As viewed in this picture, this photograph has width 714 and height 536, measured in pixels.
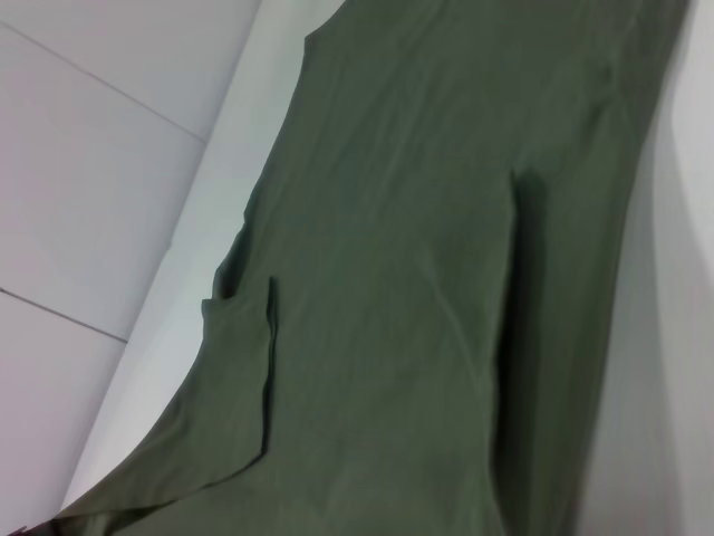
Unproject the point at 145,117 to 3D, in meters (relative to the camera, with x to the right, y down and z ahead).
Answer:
(-0.368, -0.259, 1.152)

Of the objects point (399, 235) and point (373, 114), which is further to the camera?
point (373, 114)

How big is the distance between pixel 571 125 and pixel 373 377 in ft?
0.575

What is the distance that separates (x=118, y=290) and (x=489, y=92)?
2.569 feet

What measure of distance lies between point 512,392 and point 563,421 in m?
0.028

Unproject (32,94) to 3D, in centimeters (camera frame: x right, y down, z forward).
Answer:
(-50.5, -27.0, 104.5)

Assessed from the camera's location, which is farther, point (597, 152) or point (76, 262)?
point (76, 262)

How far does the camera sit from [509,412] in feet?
1.003

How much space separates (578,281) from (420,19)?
0.369 meters

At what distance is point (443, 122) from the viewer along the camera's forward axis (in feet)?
1.509

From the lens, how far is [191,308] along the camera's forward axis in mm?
798

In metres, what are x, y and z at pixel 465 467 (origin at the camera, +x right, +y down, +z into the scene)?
(0.047, 0.090, 0.312)

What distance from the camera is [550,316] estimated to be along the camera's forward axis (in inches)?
12.02

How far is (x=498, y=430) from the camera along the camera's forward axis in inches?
12.10

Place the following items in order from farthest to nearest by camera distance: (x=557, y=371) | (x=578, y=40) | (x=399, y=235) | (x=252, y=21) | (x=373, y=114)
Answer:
(x=252, y=21) → (x=373, y=114) → (x=399, y=235) → (x=578, y=40) → (x=557, y=371)

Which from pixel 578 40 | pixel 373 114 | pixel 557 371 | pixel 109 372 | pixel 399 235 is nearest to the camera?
pixel 557 371

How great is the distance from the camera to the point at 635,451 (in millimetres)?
266

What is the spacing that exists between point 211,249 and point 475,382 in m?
0.576

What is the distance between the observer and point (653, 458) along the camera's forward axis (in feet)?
0.852

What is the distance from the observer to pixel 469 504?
0.302 m

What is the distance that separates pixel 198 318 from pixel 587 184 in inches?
20.82

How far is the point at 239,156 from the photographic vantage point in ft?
3.109

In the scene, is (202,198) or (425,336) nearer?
(425,336)
